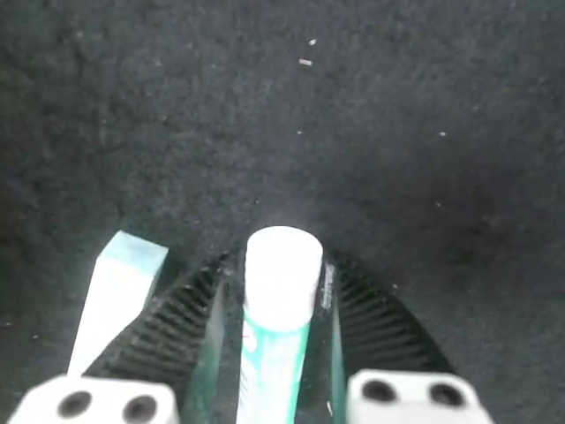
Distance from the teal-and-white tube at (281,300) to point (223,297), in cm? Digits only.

1.7

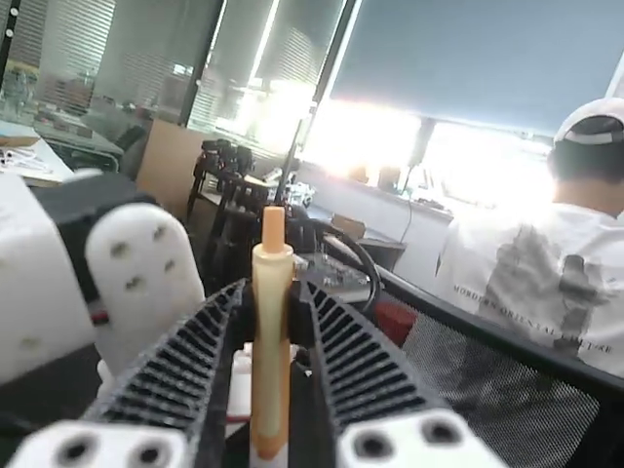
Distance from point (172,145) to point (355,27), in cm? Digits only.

145.2

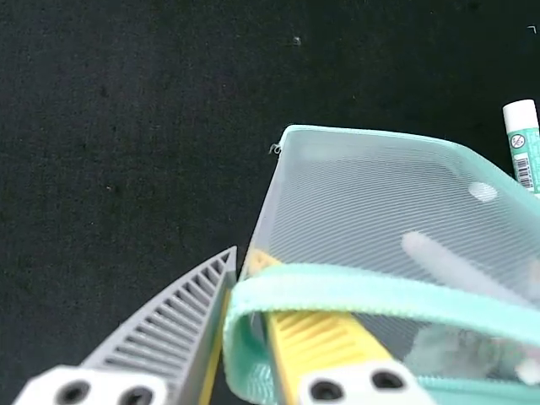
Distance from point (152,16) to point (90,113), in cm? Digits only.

8.2

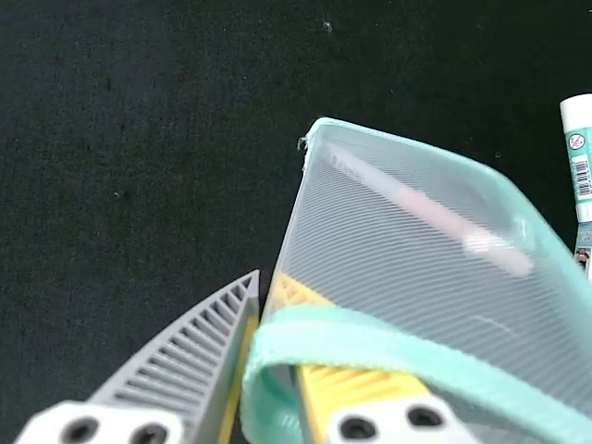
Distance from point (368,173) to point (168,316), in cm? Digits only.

15.0

